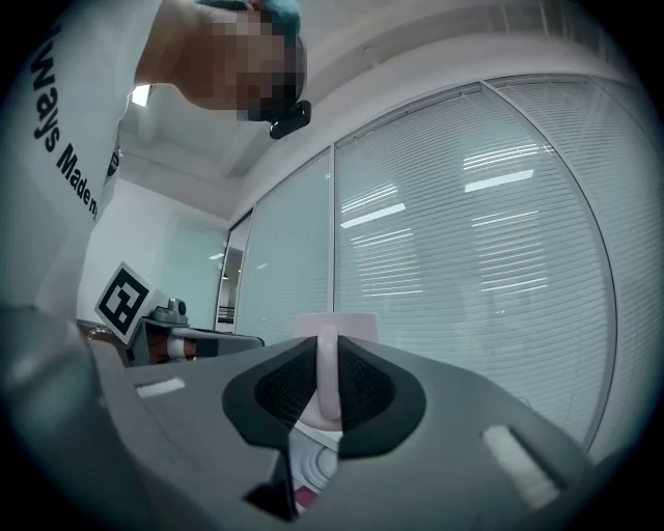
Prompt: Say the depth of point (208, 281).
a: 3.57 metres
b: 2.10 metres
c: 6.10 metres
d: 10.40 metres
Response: b

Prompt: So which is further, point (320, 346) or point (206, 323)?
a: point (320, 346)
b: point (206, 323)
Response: b

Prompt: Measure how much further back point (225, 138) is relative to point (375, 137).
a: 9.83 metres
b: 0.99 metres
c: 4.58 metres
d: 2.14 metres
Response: b

